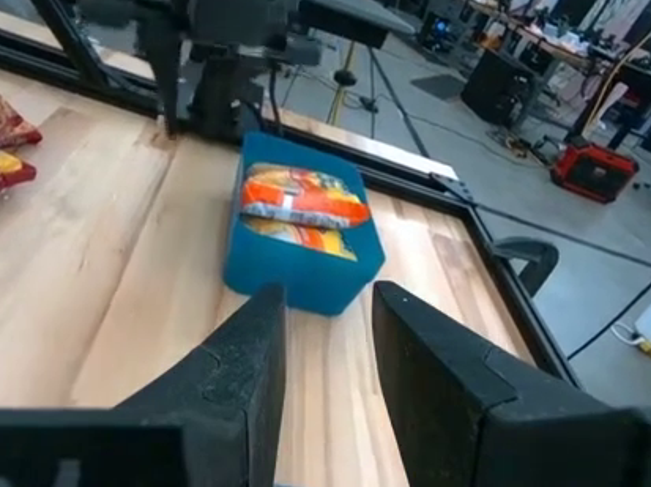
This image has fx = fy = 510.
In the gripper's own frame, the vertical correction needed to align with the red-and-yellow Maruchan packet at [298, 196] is 9 centimetres down.
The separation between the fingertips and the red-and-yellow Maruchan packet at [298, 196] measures 34 centimetres.
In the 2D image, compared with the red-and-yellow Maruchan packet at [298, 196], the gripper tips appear lower.
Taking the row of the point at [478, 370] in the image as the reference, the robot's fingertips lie above it.
